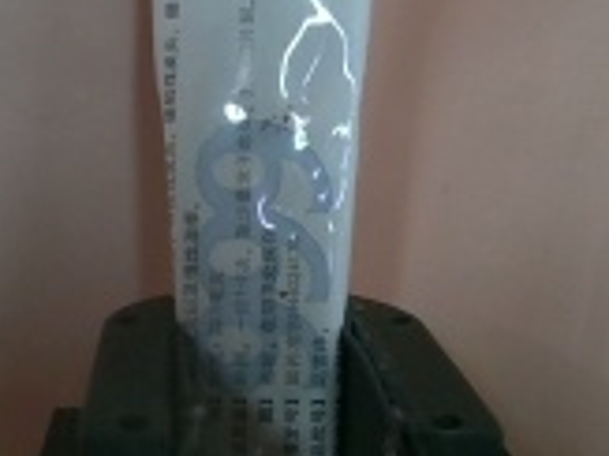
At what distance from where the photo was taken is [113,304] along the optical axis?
127mm

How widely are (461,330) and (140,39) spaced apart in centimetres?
8.2

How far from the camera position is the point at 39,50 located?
117mm

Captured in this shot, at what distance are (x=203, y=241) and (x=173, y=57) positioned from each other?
0.020m

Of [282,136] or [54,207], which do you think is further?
[54,207]

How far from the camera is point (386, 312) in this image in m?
0.105

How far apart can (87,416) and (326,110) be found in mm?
42

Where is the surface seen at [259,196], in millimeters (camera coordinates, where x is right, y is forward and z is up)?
(-5, 92, 3)

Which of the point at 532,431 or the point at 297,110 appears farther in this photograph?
the point at 532,431

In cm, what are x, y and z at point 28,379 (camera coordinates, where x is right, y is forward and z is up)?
(-4.3, 12.1, -2.3)

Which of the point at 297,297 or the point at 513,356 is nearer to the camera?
the point at 297,297

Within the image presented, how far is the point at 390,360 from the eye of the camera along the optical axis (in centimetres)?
9.1

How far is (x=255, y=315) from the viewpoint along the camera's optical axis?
0.093 meters

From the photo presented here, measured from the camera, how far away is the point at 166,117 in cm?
9.1

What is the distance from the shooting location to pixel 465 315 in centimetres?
16.1

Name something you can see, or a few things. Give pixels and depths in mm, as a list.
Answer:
- white ointment tube (259, 241): 92 mm

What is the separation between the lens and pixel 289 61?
0.090 m

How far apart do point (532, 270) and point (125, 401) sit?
0.359 ft
